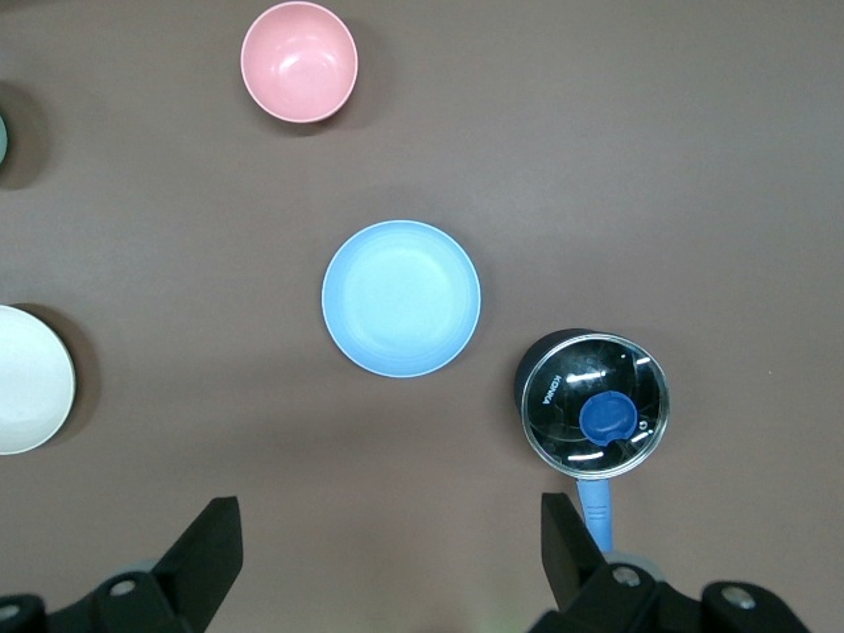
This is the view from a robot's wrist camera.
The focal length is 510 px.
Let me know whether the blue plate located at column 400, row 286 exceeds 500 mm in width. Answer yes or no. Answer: no
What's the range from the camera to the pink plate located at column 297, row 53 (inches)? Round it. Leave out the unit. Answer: 24
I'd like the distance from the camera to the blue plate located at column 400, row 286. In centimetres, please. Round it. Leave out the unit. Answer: 66
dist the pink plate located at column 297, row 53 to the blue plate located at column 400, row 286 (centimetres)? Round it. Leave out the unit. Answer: 31
